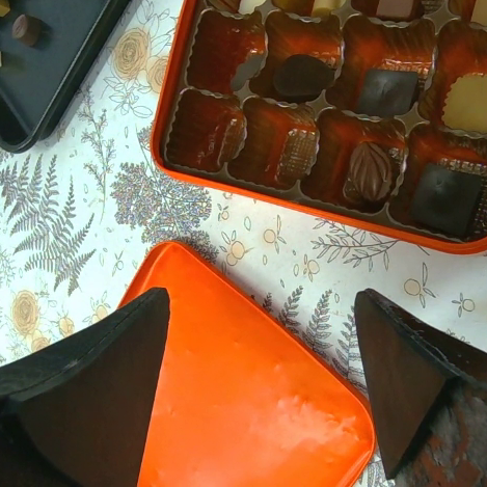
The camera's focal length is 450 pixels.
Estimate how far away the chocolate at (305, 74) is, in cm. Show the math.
Actual span ~ 2.9 cm
Opposite edges: (281, 99), (320, 60)
Apparent span = sqrt((320 - 281)**2 + (99 - 60)**2) = 55 px
Distance from the camera = focal length * actual span / apparent span = 450 * 2.9 / 55 = 23.7 cm
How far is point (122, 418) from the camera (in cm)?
10.0
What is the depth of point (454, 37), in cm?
18.9
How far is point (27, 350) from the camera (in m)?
0.389
